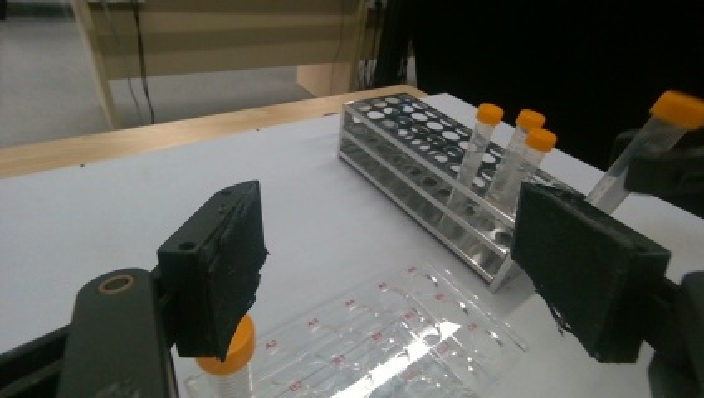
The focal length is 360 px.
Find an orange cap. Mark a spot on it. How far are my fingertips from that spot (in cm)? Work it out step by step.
Where the fingertips would meet: at (383, 205), depth ≈ 11.2 cm
Orange cap: at (678, 108), depth ≈ 17.1 cm
Ahead = object depth - fingertip depth = 17.1 - 11.2 = 5.9 cm
Right of the fingertips ≈ 14.6 cm
Down from the fingertips ≈ -4.5 cm
Total distance = √(ahead² + right² + down²) = √(5.9² + 14.6² + (-4.5)²) = 16.4 cm
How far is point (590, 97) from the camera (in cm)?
102.0
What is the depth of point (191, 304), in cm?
6.7
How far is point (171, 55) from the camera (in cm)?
142.5
